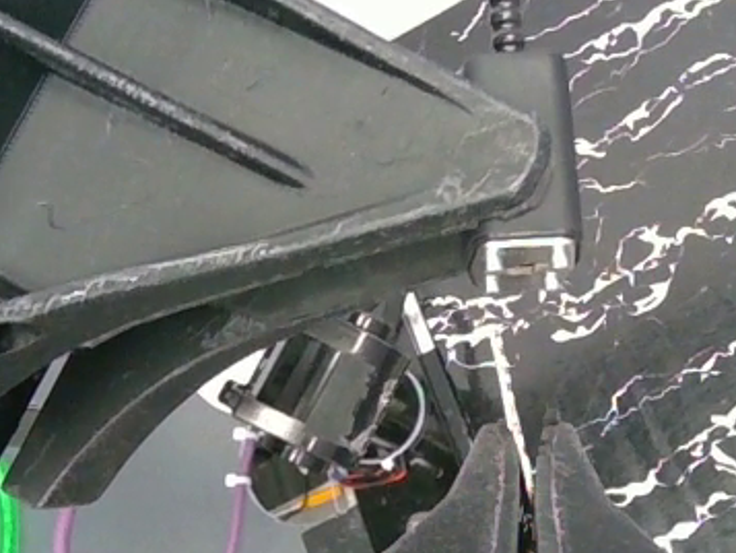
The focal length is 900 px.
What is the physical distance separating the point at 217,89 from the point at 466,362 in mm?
440

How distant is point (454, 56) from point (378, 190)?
54.4cm

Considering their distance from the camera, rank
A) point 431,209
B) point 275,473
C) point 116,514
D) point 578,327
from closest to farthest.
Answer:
1. point 431,209
2. point 578,327
3. point 275,473
4. point 116,514

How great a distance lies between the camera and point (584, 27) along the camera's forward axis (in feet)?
2.02

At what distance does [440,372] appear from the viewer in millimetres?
568

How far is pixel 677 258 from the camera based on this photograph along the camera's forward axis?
0.53 m

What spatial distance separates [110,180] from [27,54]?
2.1 cm

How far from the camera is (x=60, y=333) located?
13.9 cm

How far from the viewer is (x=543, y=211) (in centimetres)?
13.4

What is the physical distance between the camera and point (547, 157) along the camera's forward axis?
13.1 centimetres

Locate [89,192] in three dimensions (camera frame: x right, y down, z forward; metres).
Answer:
(-0.040, -0.012, 0.143)

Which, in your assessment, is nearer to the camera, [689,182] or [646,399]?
[646,399]

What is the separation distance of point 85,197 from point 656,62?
513 mm

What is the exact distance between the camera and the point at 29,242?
0.14 m

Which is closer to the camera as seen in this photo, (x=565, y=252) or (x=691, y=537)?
(x=565, y=252)

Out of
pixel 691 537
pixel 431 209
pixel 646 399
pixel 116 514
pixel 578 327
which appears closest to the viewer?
pixel 431 209

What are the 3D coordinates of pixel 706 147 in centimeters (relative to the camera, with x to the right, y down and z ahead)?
(21.4, -8.3, 54.4)

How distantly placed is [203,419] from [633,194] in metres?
0.33

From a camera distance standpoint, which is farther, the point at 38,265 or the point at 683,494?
the point at 683,494

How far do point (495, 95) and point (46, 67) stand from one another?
0.220 ft

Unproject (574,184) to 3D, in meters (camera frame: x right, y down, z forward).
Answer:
(0.032, -0.014, 0.137)

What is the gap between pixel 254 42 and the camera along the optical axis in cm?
14.1

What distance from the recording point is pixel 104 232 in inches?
5.61
